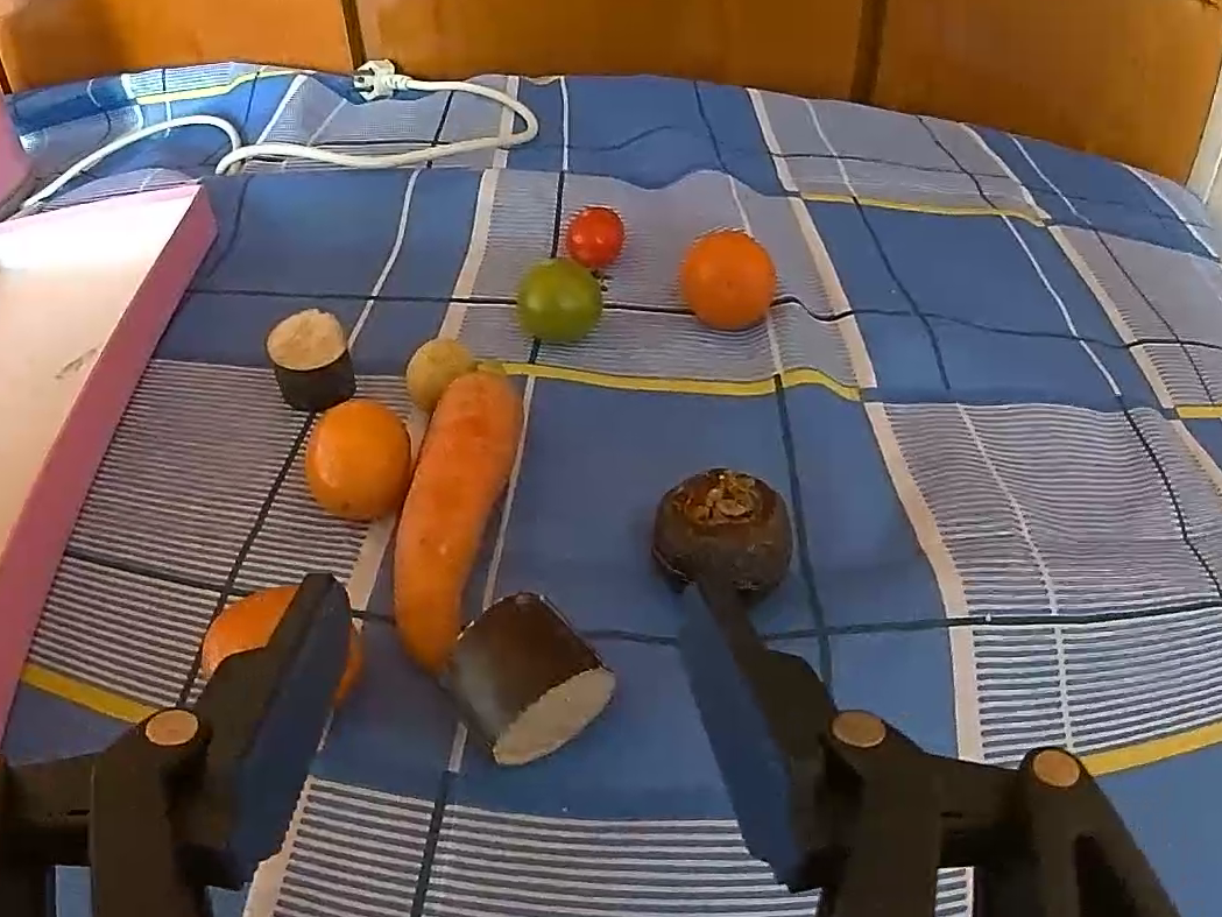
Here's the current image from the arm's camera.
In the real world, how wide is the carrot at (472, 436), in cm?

2.4 cm

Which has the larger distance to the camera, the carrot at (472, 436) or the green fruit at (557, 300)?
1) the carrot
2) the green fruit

2

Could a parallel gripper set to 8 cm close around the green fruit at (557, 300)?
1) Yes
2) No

1

